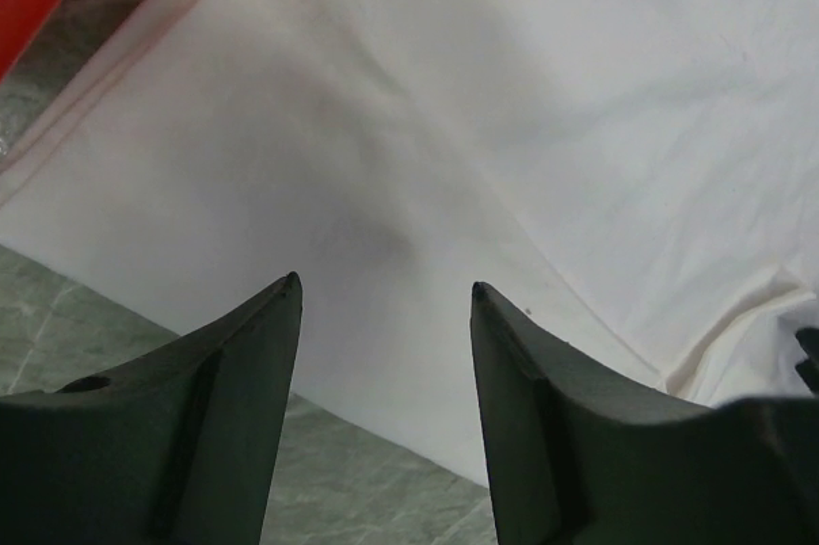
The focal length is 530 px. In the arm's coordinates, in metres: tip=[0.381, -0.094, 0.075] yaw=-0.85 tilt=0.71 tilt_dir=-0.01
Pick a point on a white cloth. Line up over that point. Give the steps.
White cloth: pixel (425, 96)
Going straight down, the gripper lands at: (310, 223)
Gap right in the picture ≈ 0.047 m
Gap up in the picture ≈ 0.044 m
Picture right, in the arm's axes = (cos(yaw), sin(yaw)) = (cos(-0.85), sin(-0.85)) = (0.660, -0.751)
Picture up, in the arm's axes = (-sin(yaw), cos(yaw)) = (0.751, 0.660)
Move = gap right × picture right + gap up × picture up = 0.047 × (0.660, -0.751) + 0.044 × (0.751, 0.660) = (0.064, -0.006) m
New position = tip + move = (0.381, -0.094) + (0.064, -0.006) = (0.445, -0.100) m
Distance to move = √(0.064² + (-0.006)²) = 0.064 m
Already lined up (within 0.02 m)? 0.064 ≥ 0.02, so no
